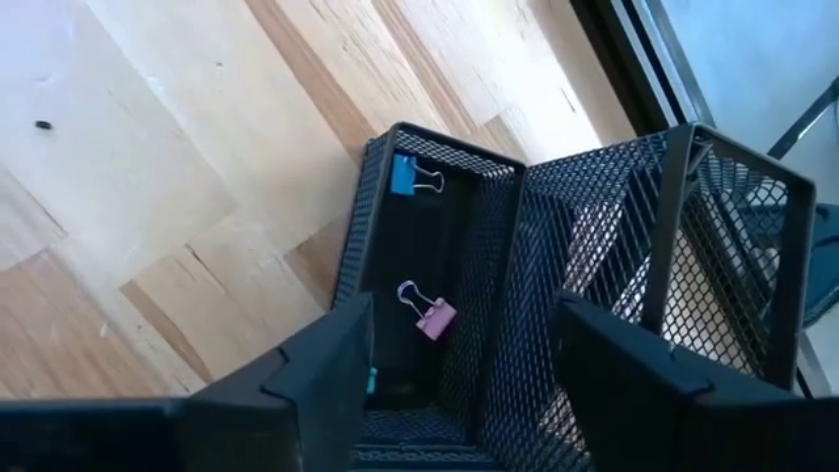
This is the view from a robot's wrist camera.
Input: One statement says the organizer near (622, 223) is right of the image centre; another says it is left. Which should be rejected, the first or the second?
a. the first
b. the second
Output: b
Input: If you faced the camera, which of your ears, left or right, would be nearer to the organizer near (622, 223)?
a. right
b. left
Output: b
